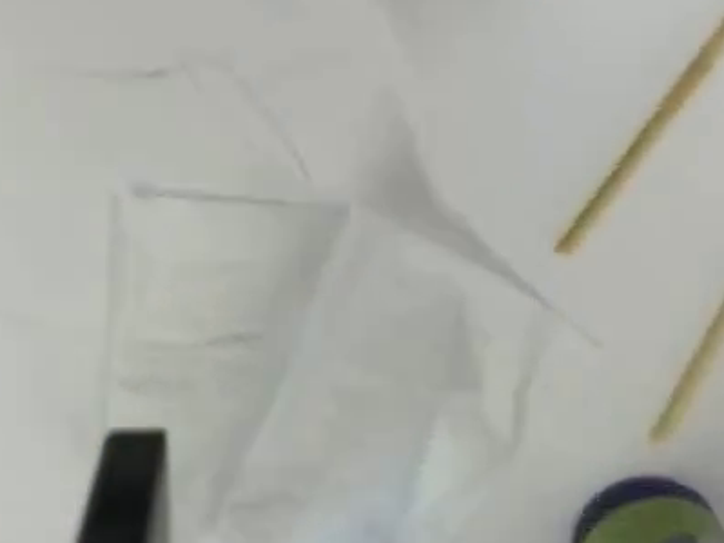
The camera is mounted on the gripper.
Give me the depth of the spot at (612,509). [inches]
around 18.0 inches

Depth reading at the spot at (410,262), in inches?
around 16.8 inches

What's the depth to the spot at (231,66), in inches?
around 15.8 inches

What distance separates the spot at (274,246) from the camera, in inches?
around 16.5 inches

